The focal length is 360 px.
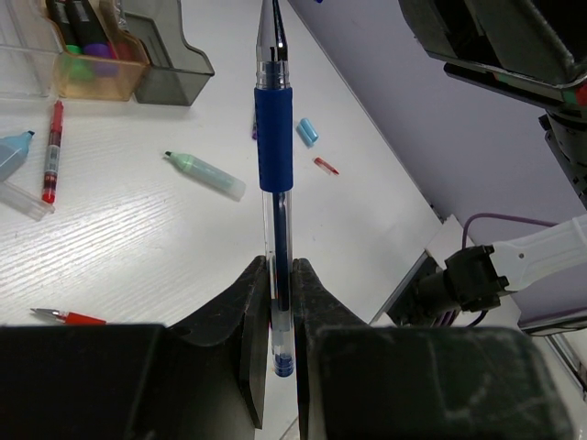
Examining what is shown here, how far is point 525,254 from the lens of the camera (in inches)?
17.81

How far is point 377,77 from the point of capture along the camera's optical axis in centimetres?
79.7

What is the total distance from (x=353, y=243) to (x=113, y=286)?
0.35 meters

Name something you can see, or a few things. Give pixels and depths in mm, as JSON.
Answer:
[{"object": "red pen", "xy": [52, 151], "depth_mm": 330}, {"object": "green marker", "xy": [206, 174], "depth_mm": 426}, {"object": "blue pen", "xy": [274, 137], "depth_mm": 98}]

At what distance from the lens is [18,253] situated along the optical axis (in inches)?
11.26

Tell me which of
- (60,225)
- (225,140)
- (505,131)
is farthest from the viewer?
(505,131)

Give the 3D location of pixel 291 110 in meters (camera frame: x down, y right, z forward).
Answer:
(-0.031, -0.001, 0.098)

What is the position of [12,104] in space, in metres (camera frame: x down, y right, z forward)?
(-0.114, -0.266, 0.333)

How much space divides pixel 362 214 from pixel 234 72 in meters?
0.31

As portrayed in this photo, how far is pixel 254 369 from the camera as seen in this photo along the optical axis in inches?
2.97

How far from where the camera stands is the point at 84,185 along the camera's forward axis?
34.2 centimetres

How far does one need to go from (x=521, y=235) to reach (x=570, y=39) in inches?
30.55

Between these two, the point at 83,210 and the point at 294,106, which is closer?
the point at 83,210

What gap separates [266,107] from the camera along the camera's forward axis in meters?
0.09

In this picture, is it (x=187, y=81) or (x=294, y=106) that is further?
(x=294, y=106)

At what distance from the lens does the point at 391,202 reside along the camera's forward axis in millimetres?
678

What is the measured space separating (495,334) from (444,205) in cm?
84.5

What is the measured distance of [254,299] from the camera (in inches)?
3.80
